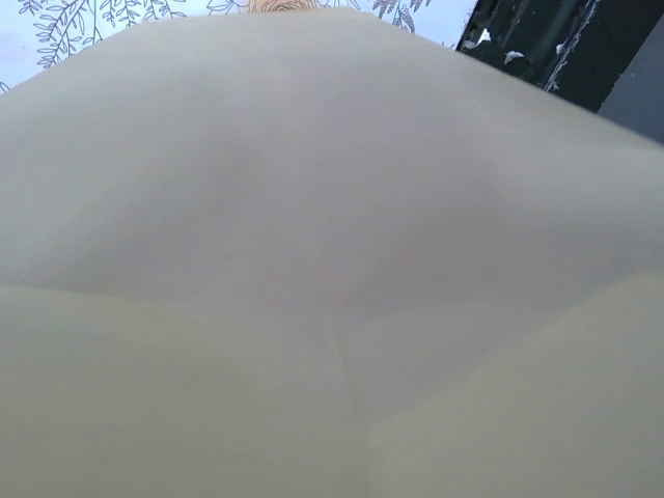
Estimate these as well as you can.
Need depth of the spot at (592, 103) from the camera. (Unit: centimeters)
about 29.5 cm
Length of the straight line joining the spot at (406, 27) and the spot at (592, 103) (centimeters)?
about 16.1 cm
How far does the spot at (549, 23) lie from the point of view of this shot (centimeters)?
about 25.6 cm
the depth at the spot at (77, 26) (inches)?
about 8.0 in
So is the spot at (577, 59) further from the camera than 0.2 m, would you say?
yes
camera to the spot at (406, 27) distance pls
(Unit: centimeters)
about 23.9 cm
